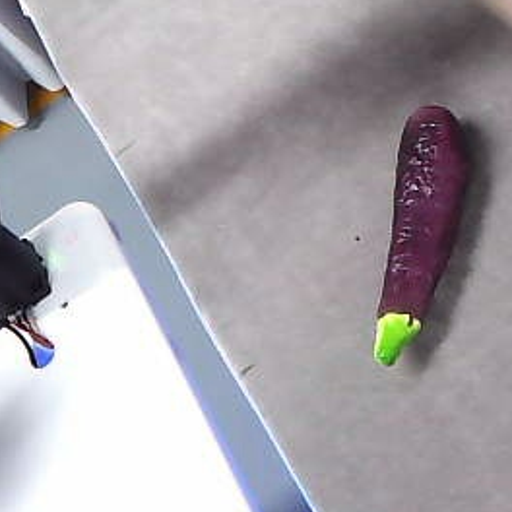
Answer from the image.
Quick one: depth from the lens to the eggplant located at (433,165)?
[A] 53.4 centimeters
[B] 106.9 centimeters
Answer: [A]
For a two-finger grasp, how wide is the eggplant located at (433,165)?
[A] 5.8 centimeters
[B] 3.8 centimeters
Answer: [B]
